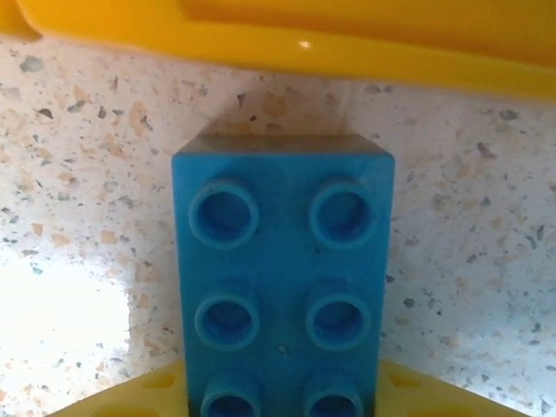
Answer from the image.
If I'm looking through this camera, how far away is the long blue brick near column 280, row 284 (cm)?
Around 6.7 centimeters.
How far off is pixel column 274, row 341 from whoever took this picture (cm)?
It's 7.0 centimeters away.
Depth to pixel column 13, row 339, please. [cm]
Roughly 9.0 centimeters.
How much distance separates the camera from pixel column 248, row 295 (cm)?
It's 6.6 centimeters away.
Could you estimate how far pixel column 6, row 149 is from the camera (cm)?
7.9 centimeters or so.
What's the depth of pixel column 104, row 99 in this frame (cm)?
About 7.8 centimeters.
Need depth of pixel column 15, row 407 from the camera. [cm]
Approximately 9.4 centimeters.
Please determine how far apart pixel column 496, row 173 and pixel column 13, row 339 are. [cm]
I'd say 10.2 centimeters.
